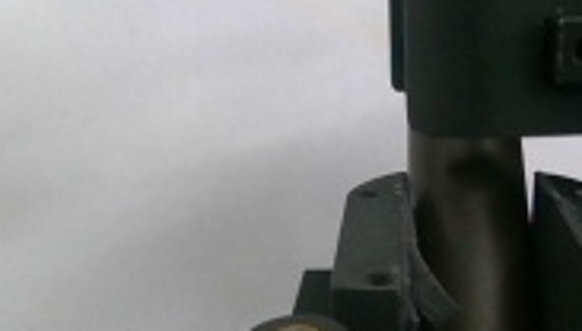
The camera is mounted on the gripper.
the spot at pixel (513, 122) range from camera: 0.079 meters
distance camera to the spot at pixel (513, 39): 0.077 meters
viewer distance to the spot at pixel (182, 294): 0.198 meters
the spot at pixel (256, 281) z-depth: 0.211 meters
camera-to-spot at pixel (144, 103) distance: 0.249 meters
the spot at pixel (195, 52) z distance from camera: 0.282 meters
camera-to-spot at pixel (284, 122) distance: 0.272 meters
